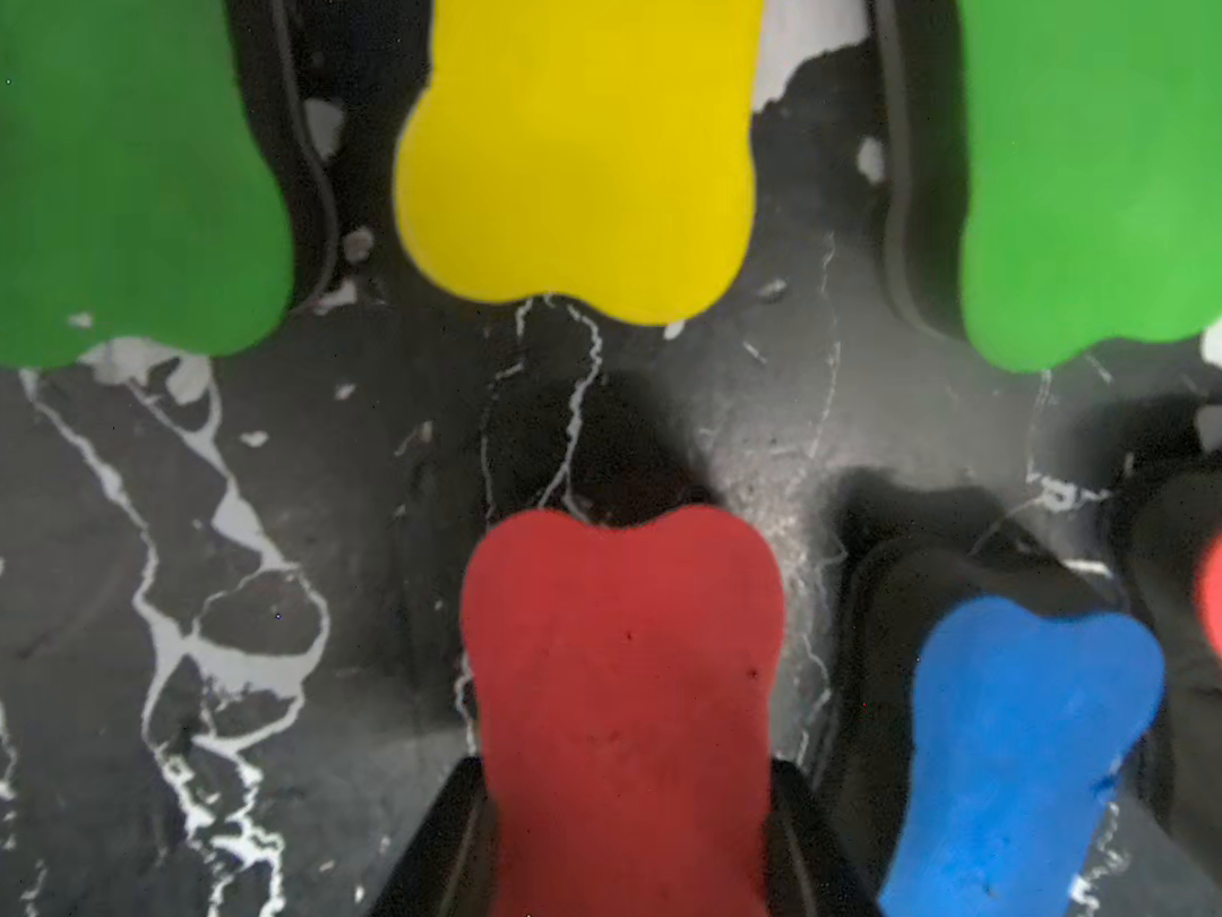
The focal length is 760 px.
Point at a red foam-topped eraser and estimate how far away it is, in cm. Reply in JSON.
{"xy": [624, 632], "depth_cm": 9.0}
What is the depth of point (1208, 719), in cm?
11.3
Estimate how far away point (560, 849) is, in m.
0.086
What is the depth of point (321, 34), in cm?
9.2
